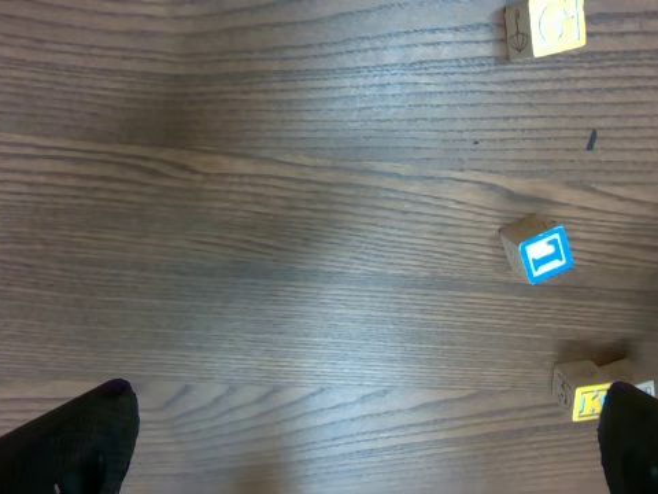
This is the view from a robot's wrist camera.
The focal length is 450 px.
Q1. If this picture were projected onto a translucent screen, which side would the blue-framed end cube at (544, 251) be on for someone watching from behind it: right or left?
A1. left

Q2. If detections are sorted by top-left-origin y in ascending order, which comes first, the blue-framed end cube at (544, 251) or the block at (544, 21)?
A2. the block

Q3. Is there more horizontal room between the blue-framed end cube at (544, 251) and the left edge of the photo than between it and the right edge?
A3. yes

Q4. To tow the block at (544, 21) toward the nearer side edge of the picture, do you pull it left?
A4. no

